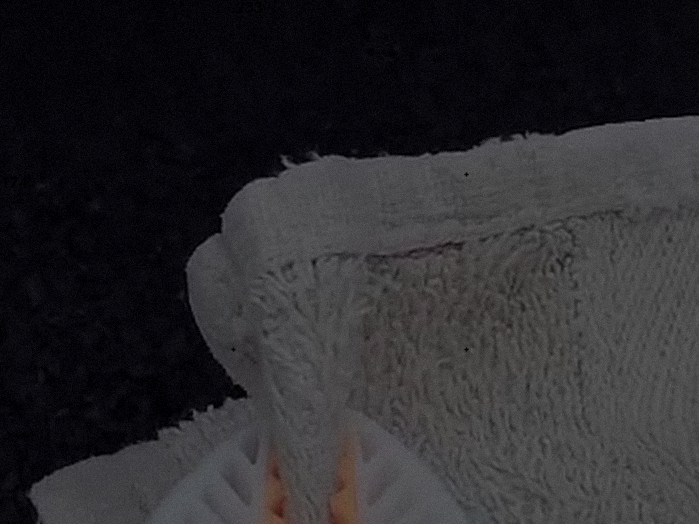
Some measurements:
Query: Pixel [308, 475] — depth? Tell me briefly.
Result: I'd estimate 0.122m.
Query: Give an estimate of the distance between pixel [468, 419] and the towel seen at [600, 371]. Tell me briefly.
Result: roughly 0.020m
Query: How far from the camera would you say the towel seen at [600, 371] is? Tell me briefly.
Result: The camera is 0.147m from the towel seen at [600, 371].
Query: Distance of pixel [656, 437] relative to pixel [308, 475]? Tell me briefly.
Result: Estimated: 0.052m.
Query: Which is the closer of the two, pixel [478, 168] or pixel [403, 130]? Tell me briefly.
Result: That's pixel [478, 168].
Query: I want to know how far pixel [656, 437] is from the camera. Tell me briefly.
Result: 0.144m.
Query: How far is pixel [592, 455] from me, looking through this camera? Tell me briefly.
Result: 0.142m.
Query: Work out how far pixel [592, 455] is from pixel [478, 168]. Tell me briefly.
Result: Somewhere around 0.042m.
